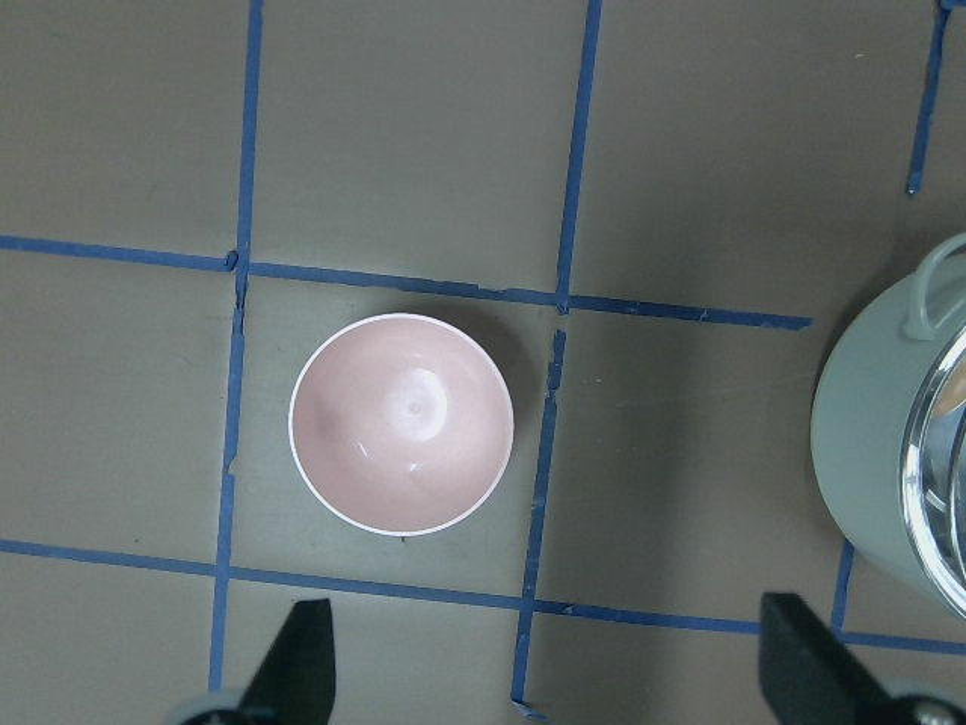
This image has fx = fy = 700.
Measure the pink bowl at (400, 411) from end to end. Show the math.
True span ~ 14.8 cm
Edges: (290, 408), (511, 440)
Span in the image = sqrt((511 - 290)**2 + (440 - 408)**2) = 223 px
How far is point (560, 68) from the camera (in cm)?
49.7
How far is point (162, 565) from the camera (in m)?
0.547
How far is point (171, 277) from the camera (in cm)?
52.1
